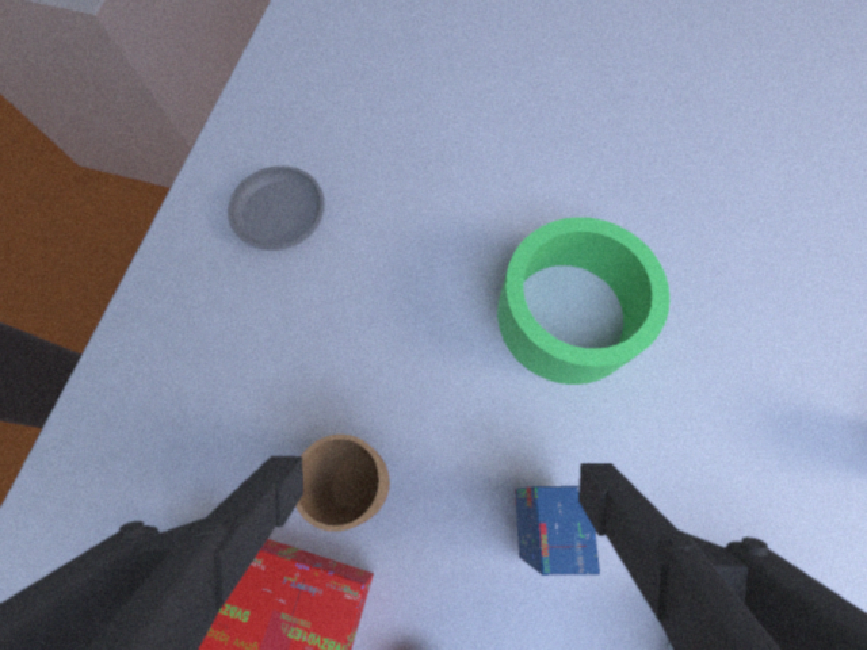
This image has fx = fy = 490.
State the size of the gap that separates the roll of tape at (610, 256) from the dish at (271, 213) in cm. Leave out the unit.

13.9

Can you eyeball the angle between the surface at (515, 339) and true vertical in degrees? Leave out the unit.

0

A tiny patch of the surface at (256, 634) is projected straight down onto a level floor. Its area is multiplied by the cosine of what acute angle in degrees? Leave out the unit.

0

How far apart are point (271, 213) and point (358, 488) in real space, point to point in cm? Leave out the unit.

20.7

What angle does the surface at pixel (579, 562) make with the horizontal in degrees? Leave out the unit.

0

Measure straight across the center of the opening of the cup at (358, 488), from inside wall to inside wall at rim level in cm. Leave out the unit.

4.0

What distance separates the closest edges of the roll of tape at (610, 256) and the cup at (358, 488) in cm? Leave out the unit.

10.6

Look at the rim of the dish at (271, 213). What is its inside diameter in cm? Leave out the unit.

6.5

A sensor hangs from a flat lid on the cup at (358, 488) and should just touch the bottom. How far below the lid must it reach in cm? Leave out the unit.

6.4

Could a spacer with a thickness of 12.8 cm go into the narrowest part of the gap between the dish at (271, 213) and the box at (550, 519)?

yes

